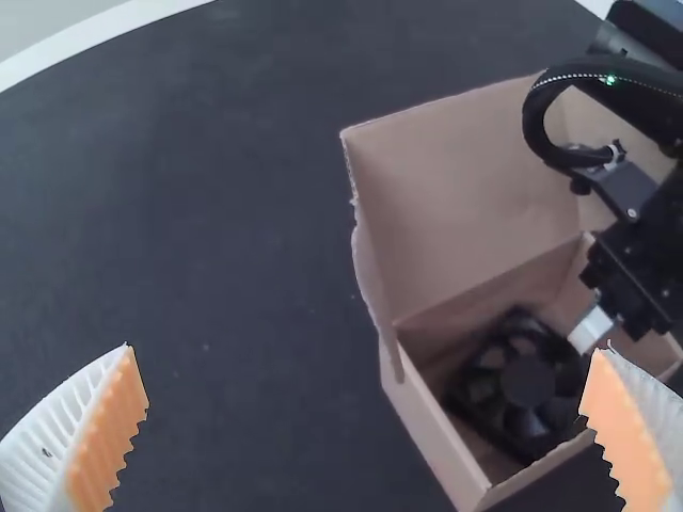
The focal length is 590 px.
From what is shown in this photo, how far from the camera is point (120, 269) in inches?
20.33

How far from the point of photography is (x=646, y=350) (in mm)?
388

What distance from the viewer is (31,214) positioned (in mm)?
564

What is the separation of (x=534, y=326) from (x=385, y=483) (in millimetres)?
163

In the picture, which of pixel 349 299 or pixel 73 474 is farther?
pixel 349 299

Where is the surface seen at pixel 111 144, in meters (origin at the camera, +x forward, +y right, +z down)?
(0.628, -0.306, -0.145)

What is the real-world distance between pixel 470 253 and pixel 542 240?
0.062 meters

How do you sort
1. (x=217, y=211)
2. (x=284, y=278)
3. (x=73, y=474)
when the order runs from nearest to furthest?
(x=73, y=474)
(x=284, y=278)
(x=217, y=211)

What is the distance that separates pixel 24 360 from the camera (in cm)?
45.3

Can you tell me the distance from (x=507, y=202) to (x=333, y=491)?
0.235m

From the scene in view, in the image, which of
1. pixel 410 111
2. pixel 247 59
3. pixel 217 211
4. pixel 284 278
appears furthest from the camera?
pixel 247 59

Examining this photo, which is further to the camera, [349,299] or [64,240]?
[64,240]

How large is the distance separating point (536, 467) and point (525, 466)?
7.2cm

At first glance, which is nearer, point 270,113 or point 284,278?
point 284,278

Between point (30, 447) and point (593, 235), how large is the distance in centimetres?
39.8

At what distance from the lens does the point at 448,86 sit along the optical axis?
674 millimetres

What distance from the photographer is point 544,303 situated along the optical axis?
47.0cm

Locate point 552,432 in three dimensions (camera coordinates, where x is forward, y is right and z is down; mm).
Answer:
(376, 127, 115)

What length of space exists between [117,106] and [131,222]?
0.731 feet

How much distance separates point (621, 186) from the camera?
0.274 meters

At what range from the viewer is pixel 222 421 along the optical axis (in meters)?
0.427

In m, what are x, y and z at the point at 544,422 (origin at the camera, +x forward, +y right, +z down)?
(0.375, 0.121, 0.107)

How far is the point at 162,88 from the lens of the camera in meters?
0.693
